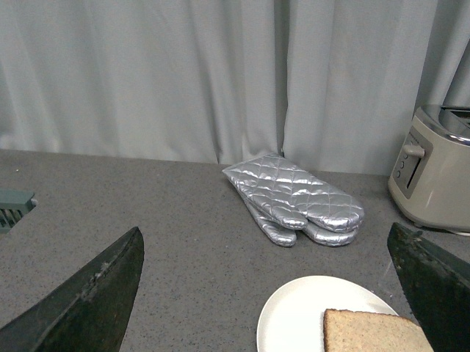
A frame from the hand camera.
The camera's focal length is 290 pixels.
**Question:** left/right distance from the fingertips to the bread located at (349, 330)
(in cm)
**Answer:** 13.0 cm right

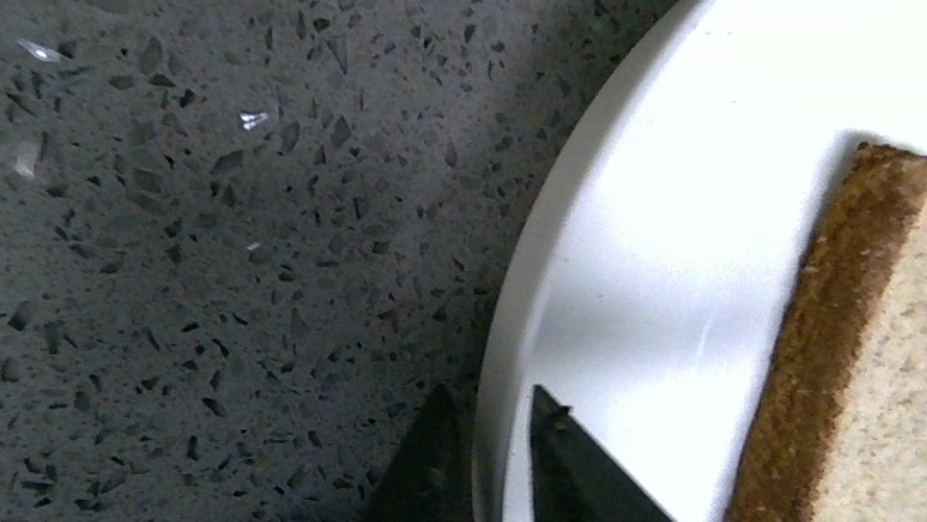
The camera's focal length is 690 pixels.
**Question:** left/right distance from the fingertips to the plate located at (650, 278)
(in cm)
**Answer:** 2.9 cm right

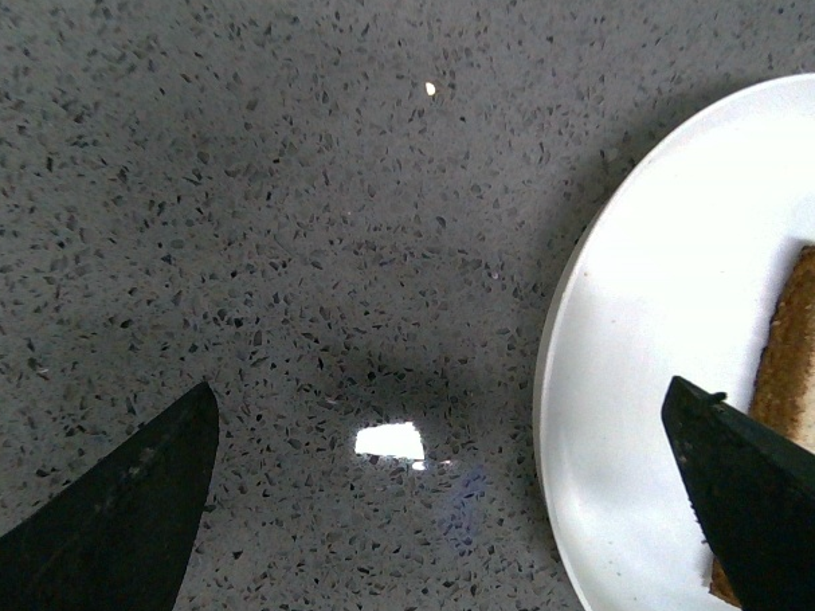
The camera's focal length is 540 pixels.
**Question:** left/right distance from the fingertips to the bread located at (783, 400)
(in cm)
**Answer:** 10.4 cm right

